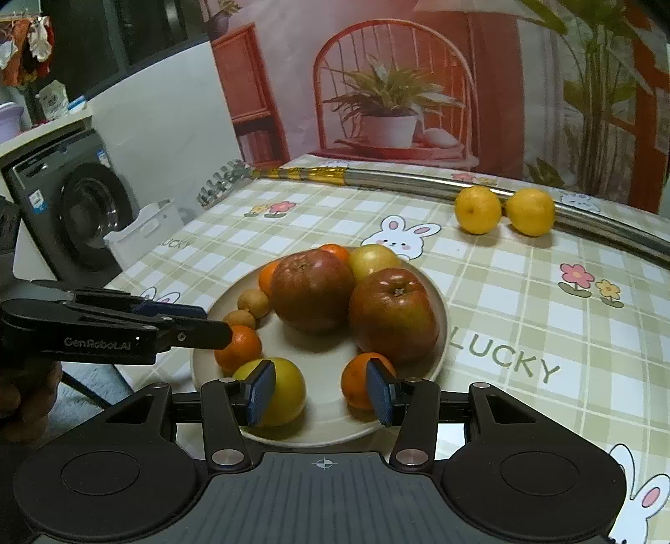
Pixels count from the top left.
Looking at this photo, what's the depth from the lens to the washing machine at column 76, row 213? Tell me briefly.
103.5 cm.
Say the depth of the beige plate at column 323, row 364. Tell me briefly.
Estimated at 22.9 cm.
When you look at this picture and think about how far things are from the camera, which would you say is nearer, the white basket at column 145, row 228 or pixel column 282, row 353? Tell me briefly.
Pixel column 282, row 353, I think.
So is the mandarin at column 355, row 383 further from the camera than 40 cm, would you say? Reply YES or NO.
NO
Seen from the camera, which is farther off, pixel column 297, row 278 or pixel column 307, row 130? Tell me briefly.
Farther: pixel column 307, row 130
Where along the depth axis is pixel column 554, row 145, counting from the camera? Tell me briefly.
It's roughly 49.6 cm from the lens.
